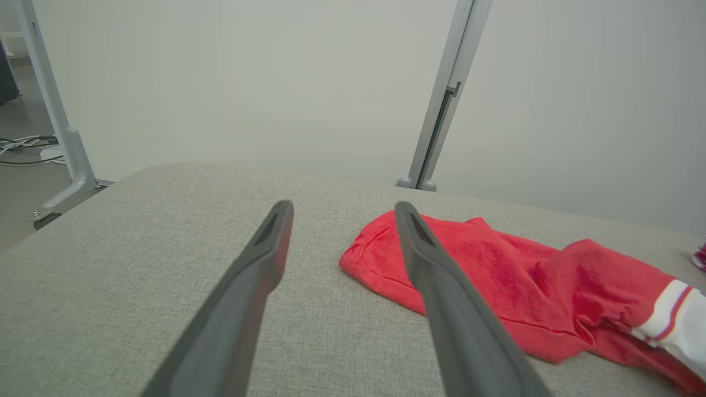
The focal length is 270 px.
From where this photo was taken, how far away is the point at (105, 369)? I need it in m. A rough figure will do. It's 0.17 metres away.
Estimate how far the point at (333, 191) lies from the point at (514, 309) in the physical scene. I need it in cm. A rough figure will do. Looks like 26 centimetres.
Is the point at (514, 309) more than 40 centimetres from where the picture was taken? No.
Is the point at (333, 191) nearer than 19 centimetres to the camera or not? No.
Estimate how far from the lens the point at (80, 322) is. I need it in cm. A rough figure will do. It's roughly 19 centimetres from the lens.
